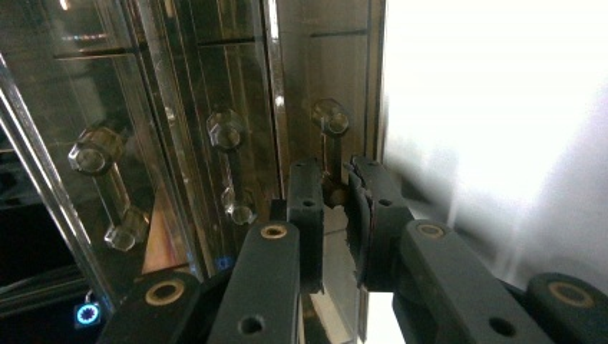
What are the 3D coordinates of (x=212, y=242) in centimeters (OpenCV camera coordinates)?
(-2.8, 2.1, 9.4)

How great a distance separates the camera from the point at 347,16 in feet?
0.26

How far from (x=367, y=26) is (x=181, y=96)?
5.1 centimetres

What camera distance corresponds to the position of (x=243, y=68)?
7.8cm

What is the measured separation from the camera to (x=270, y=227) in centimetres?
6.6

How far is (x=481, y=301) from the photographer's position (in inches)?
1.88

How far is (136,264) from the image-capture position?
0.295ft

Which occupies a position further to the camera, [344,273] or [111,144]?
[344,273]

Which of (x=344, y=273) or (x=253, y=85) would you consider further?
(x=344, y=273)

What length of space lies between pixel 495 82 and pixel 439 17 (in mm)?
17

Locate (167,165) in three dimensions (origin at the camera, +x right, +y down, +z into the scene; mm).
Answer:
(-36, -2, 81)

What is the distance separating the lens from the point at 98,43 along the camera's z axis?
6.7 cm

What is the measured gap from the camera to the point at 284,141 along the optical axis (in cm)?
8.8

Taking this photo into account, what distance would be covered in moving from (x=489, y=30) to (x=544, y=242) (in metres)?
0.04

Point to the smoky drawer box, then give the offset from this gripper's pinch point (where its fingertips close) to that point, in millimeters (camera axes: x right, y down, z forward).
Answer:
(179,129), offset (-41, -18, -35)

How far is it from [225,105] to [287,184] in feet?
0.10

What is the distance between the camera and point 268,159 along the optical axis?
88 millimetres

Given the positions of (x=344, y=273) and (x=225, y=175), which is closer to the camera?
(x=225, y=175)
